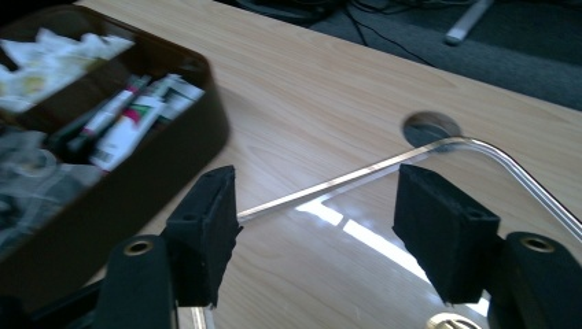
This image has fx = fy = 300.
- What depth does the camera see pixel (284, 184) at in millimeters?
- 236 mm
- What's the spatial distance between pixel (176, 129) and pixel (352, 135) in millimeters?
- 144 mm
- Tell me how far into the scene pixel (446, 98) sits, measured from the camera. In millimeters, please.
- 278 mm
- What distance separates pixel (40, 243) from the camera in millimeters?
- 161 mm
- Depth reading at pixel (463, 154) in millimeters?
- 239 mm
